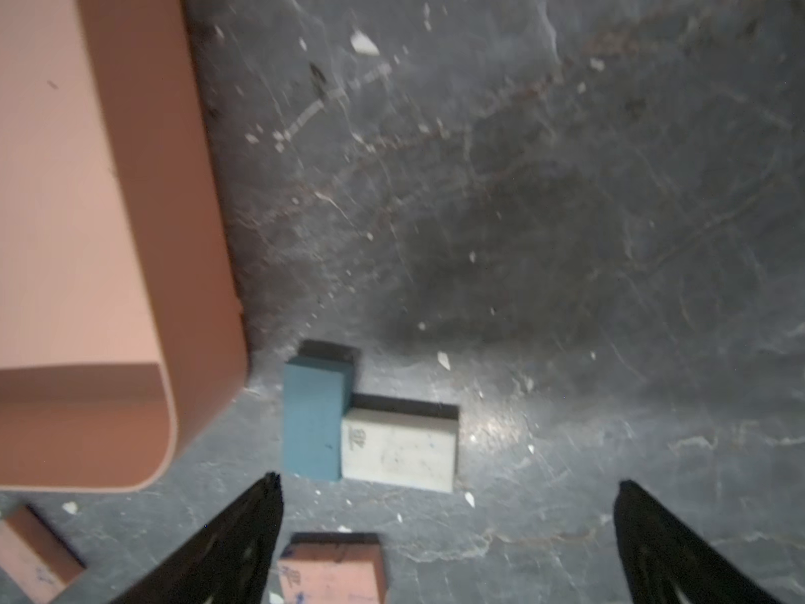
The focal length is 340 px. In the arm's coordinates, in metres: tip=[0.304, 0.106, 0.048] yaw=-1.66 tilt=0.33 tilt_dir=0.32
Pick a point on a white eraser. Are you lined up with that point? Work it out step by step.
White eraser: at (397, 447)
Where the gripper would land: (468, 421)
Offset right in the image ≈ -0.026 m
Offset up in the image ≈ -0.007 m
Image right, in the arm's axes = (cos(yaw), sin(yaw)) = (cos(-1.66), sin(-1.66)) = (-0.089, -0.996)
Image up, in the arm's axes = (-sin(yaw), cos(yaw)) = (0.996, -0.089)
Move = offset right × image right + offset up × image up = -0.026 × (-0.089, -0.996) + (-0.007) × (0.996, -0.089) = (-0.005, 0.027) m
Goal = tip + move = (0.304, 0.106) + (-0.005, 0.027) = (0.299, 0.133) m
Length of the move = √((-0.005)² + 0.027²) = 0.027 m
Lined up (within 0.02 m)? 0.027 ≥ 0.02, so no
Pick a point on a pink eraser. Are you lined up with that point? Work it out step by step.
Pink eraser: at (333, 573)
Where the gripper would land: (468, 421)
Offset right in the image ≈ -0.055 m
Offset up in the image ≈ -0.066 m
Image right, in the arm's axes = (cos(yaw), sin(yaw)) = (cos(-1.66), sin(-1.66)) = (-0.089, -0.996)
Image up, in the arm's axes = (-sin(yaw), cos(yaw)) = (0.996, -0.089)
Move = offset right × image right + offset up × image up = -0.055 × (-0.089, -0.996) + (-0.066) × (0.996, -0.089) = (-0.061, 0.061) m
Goal = tip + move = (0.304, 0.106) + (-0.061, 0.061) = (0.243, 0.167) m
Length of the move = √((-0.061)² + 0.061²) = 0.086 m
Lined up (within 0.02 m)? 0.086 ≥ 0.02, so no
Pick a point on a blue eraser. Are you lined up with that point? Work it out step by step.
Blue eraser: at (316, 378)
Where the gripper would land: (468, 421)
Offset right in the image ≈ -0.057 m
Offset up in the image ≈ 0.017 m
Image right, in the arm's axes = (cos(yaw), sin(yaw)) = (cos(-1.66), sin(-1.66)) = (-0.089, -0.996)
Image up, in the arm's axes = (-sin(yaw), cos(yaw)) = (0.996, -0.089)
Move = offset right × image right + offset up × image up = -0.057 × (-0.089, -0.996) + 0.017 × (0.996, -0.089) = (0.022, 0.055) m
Goal = tip + move = (0.304, 0.106) + (0.022, 0.055) = (0.326, 0.161) m
Length of the move = √(0.022² + 0.055²) = 0.059 m
Lined up (within 0.02 m)? 0.059 ≥ 0.02, so no
